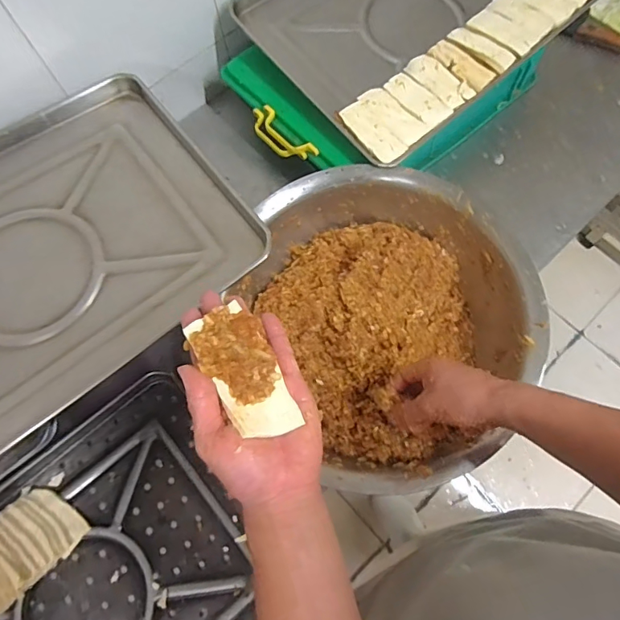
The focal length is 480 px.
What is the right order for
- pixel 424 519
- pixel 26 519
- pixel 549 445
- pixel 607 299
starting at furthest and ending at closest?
1. pixel 607 299
2. pixel 424 519
3. pixel 26 519
4. pixel 549 445

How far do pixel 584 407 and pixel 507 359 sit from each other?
251 mm

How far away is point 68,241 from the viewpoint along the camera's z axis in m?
0.68

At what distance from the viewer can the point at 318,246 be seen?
0.81 metres

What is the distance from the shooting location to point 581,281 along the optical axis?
1612 millimetres

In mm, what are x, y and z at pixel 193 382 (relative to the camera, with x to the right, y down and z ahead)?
(-96, 59, 406)

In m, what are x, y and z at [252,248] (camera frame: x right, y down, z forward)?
(-0.075, -0.083, 0.639)

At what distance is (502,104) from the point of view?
948mm

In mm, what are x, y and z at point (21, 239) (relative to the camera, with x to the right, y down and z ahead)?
(-403, -100, 678)

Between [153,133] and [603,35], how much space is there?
94.9cm

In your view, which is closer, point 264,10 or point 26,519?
point 26,519

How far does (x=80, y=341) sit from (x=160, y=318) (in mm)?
104

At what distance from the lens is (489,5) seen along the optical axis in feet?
2.81

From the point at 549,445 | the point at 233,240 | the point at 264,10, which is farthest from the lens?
the point at 264,10

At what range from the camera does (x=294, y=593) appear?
1.253 feet

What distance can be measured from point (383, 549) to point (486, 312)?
0.89 m

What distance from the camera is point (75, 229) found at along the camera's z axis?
0.68m

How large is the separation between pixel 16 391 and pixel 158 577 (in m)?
0.34

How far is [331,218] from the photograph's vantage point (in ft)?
2.68

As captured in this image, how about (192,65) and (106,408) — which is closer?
(106,408)

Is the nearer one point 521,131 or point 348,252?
point 348,252

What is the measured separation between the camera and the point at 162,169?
27.68 inches

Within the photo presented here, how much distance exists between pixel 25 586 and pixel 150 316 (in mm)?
425
